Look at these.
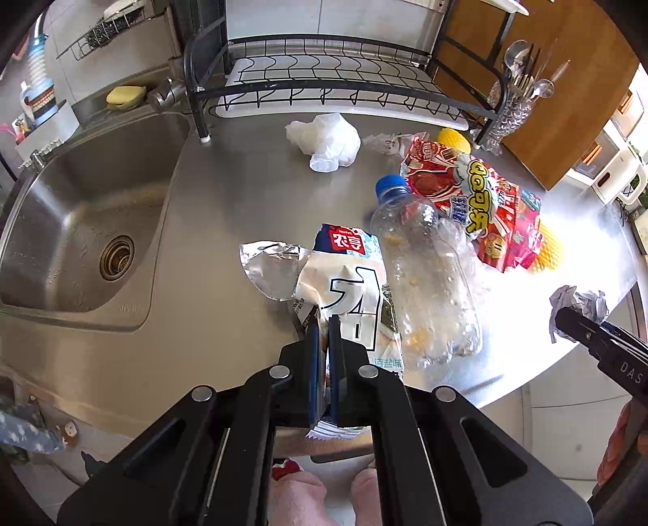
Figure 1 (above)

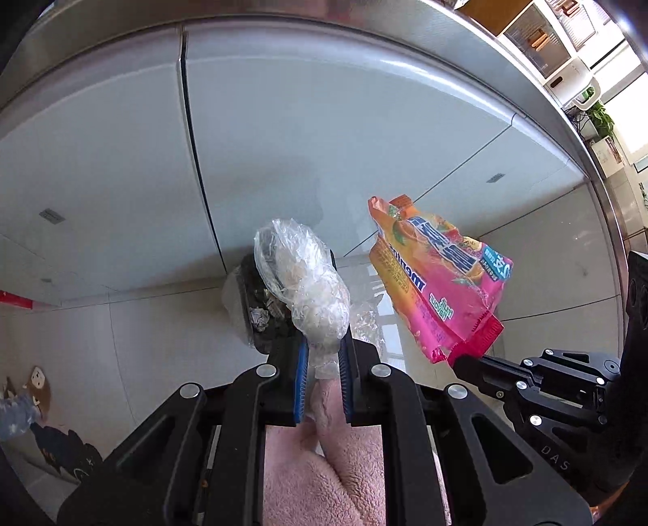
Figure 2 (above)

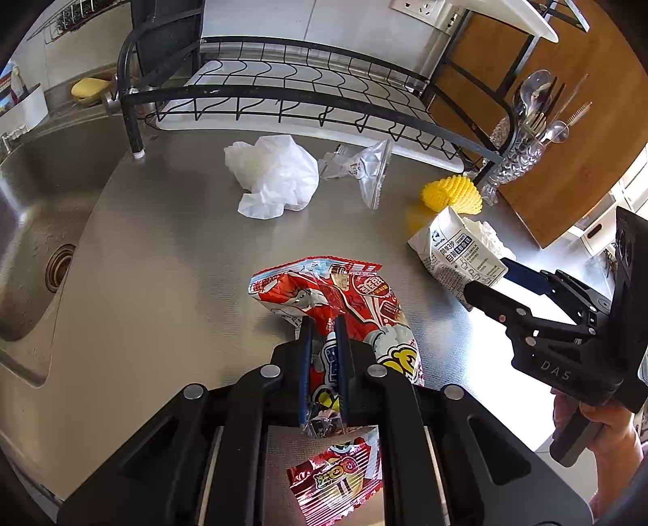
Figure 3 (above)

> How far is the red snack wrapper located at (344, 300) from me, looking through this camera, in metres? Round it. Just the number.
0.14
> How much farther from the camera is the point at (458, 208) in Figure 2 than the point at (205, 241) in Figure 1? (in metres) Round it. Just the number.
0.35
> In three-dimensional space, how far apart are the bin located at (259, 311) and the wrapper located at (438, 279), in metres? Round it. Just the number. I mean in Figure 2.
0.52
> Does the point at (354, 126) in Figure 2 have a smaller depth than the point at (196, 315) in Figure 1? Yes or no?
No.
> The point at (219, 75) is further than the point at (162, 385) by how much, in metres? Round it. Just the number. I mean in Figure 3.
0.12
